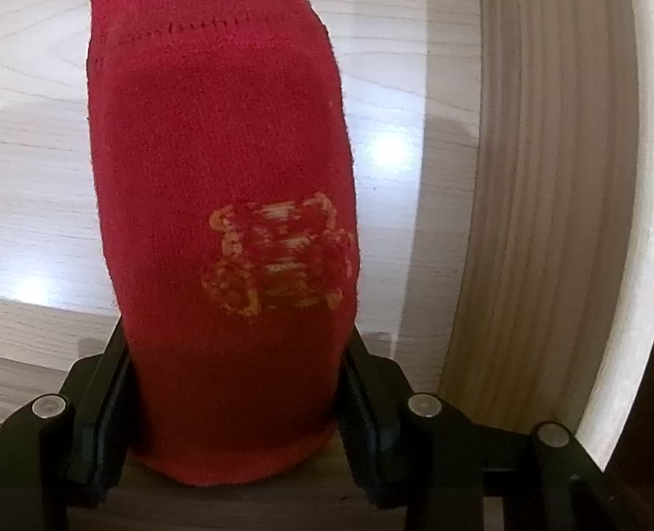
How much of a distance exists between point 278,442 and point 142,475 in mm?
38

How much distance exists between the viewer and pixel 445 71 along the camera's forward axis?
14.9cm

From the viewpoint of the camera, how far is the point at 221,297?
3.27 inches

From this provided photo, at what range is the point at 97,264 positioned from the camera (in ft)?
0.483

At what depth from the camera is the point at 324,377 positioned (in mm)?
96

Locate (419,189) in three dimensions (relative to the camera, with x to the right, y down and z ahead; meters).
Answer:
(0.033, -0.026, 0.158)

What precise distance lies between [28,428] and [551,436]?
3.88 inches

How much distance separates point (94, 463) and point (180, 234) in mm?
46

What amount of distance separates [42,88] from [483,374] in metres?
0.180

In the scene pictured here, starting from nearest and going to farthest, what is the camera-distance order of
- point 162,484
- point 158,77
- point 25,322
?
point 158,77, point 162,484, point 25,322

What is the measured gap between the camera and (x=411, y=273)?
0.542ft

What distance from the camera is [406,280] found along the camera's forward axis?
0.543 ft

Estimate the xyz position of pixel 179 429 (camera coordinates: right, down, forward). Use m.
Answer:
(-0.031, 0.037, 0.093)

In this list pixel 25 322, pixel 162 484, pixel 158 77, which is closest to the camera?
pixel 158 77

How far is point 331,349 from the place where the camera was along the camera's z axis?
0.094 meters

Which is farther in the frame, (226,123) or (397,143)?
(397,143)

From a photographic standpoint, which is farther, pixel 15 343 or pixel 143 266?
pixel 15 343

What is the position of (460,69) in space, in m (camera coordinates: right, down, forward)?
(0.051, -0.069, 0.150)

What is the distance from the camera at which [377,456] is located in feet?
0.261

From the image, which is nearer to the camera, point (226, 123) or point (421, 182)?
point (226, 123)

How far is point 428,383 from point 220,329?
0.117 metres

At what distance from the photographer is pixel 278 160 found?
8.2 cm
